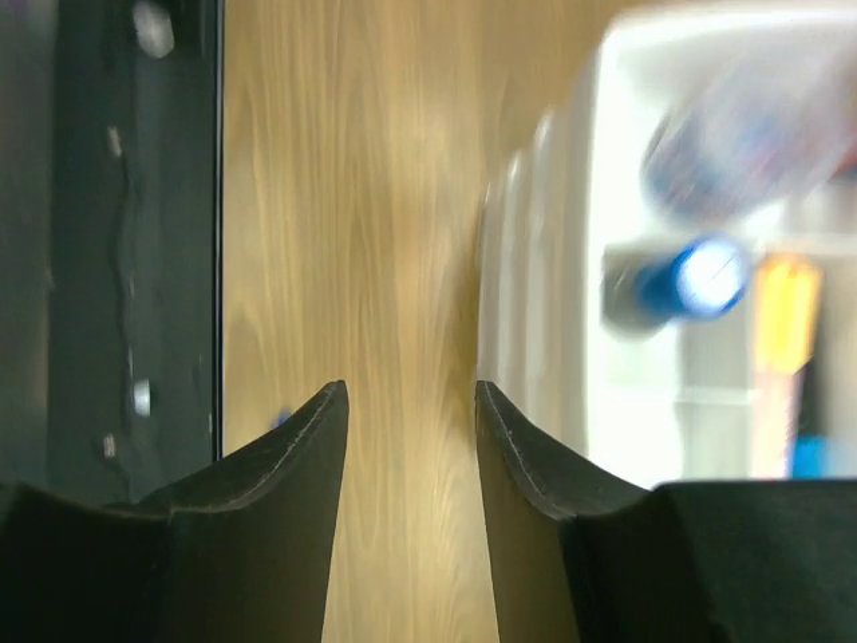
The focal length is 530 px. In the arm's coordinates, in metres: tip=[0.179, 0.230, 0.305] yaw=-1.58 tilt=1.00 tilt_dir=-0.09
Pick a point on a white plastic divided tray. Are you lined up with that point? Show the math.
White plastic divided tray: at (656, 405)
Spot straight below the gripper: (377, 391)
Error right in the picture ≈ 0.122 m
Error up in the picture ≈ -0.007 m
Picture right, in the arm's axes = (cos(yaw), sin(yaw)) = (cos(-1.58), sin(-1.58)) = (-0.009, -1.000)
Picture up, in the arm's axes = (-sin(yaw), cos(yaw)) = (1.000, -0.009)
Move = error right × picture right + error up × picture up = 0.122 × (-0.009, -1.000) + (-0.007) × (1.000, -0.009) = (-0.008, -0.122) m
Goal = tip + move = (0.179, 0.230) + (-0.008, -0.122) = (0.171, 0.108) m
Distance to move = √((-0.008)² + (-0.122)²) = 0.122 m
Lined up (within 0.02 m)? 0.122 ≥ 0.02, so no
